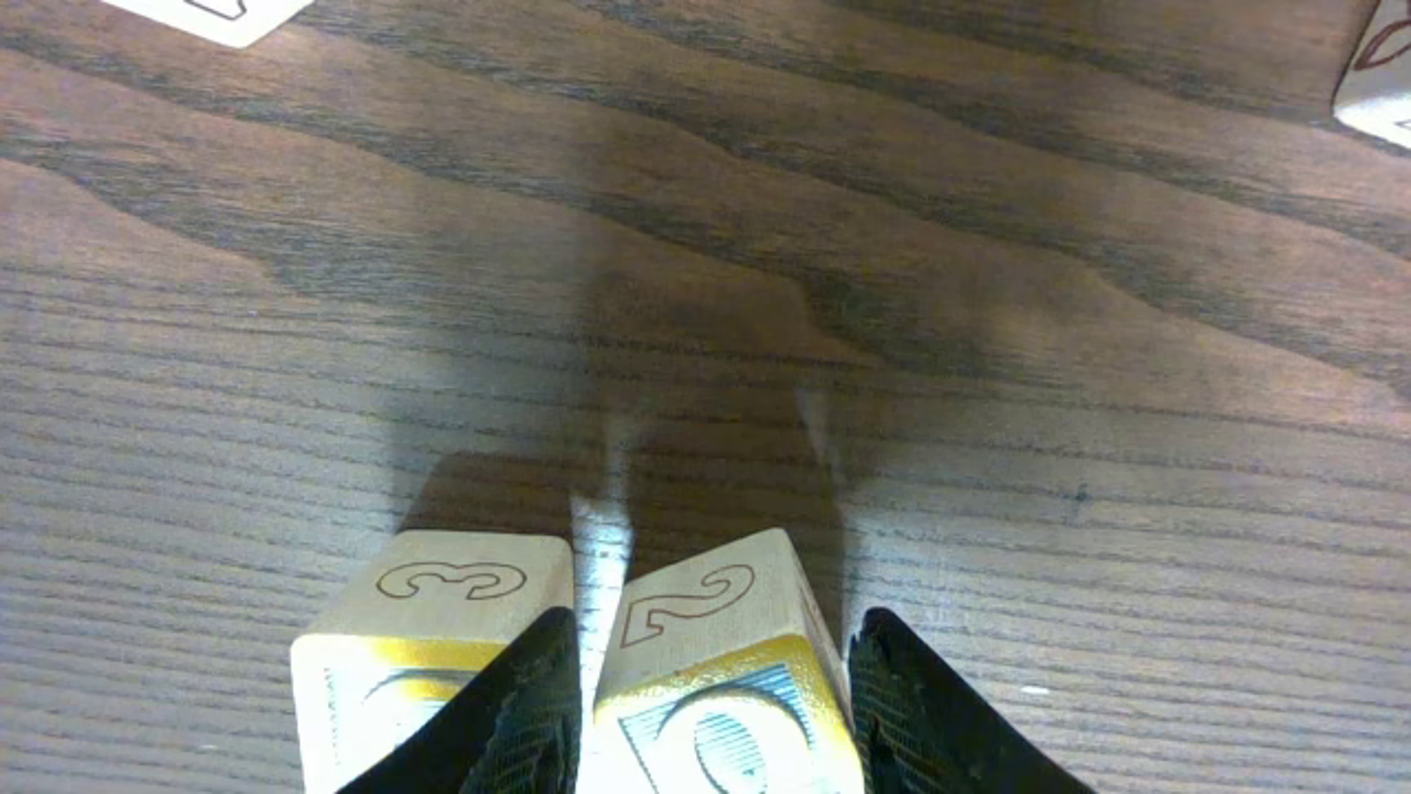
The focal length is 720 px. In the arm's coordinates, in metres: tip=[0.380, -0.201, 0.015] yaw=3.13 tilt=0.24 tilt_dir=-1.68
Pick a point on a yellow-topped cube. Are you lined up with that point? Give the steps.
Yellow-topped cube: pixel (717, 662)
Going straight down, the gripper lands at: (702, 651)
Offset right in the picture ≈ 0.002 m
Offset up in the picture ≈ 0.003 m
Picture right, in the arm's axes = (cos(yaw), sin(yaw)) = (cos(3.13), sin(3.13)) = (-1.000, 0.012)
Picture up, in the arm's axes = (-sin(yaw), cos(yaw)) = (-0.012, -1.000)
Move = offset right × picture right + offset up × picture up = 0.002 × (-1.000, 0.012) + 0.003 × (-0.012, -1.000) = (-0.002, -0.003) m
New position = tip + move = (0.380, -0.201) + (-0.002, -0.003) = (0.378, -0.204) m
Distance to move = √((-0.002)² + (-0.003)²) = 0.004 m
Lined up (within 0.02 m)? 0.004 < 0.02, so yes
